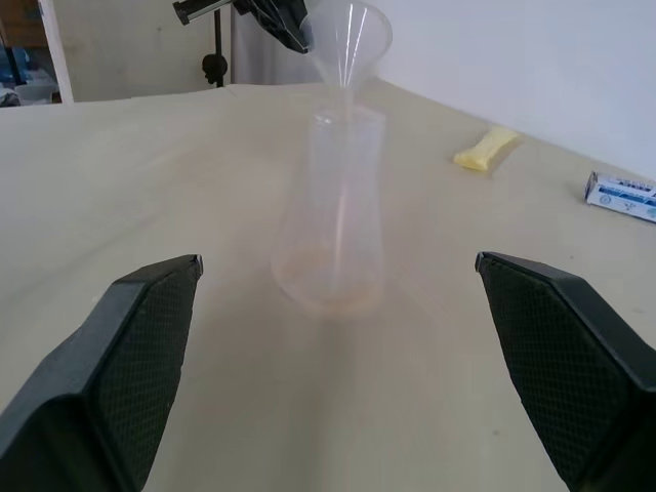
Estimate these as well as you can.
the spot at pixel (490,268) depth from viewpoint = 97 mm.
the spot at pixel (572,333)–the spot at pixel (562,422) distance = 16 mm.
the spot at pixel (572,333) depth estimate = 66 mm.
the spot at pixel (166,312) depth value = 78 mm.
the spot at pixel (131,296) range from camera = 70 mm.
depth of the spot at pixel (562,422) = 69 mm.
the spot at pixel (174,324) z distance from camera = 83 mm.
